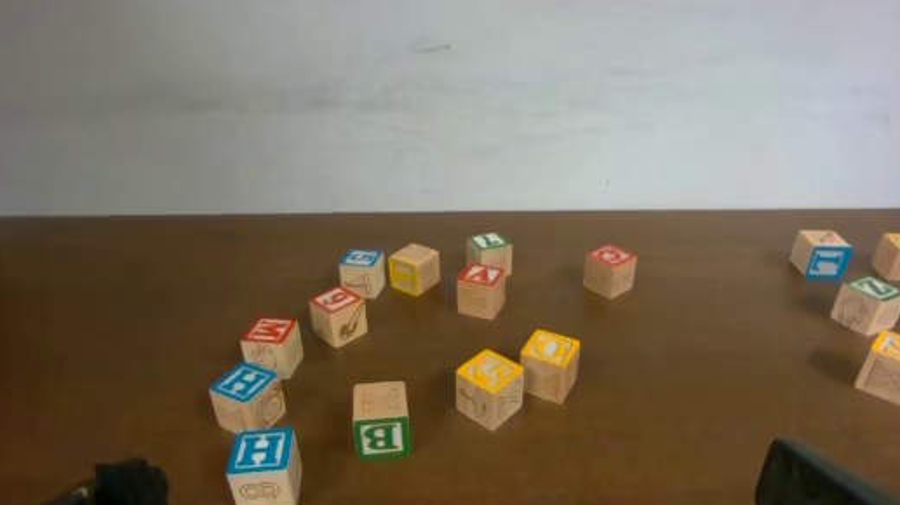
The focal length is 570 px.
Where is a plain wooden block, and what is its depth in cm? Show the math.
Pixel: (871, 300)
Opposite edges: (856, 329), (880, 281)
Apparent span = √((880 - 856)² + (329 - 281)²) = 54 px
Actual span ≈ 3.9 cm
Distance from the camera = focal length × actual span / apparent span = 570 × 3.9 / 54 = 41.2 cm
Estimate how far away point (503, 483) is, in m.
0.300
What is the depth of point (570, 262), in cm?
51.1
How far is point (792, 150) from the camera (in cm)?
58.7
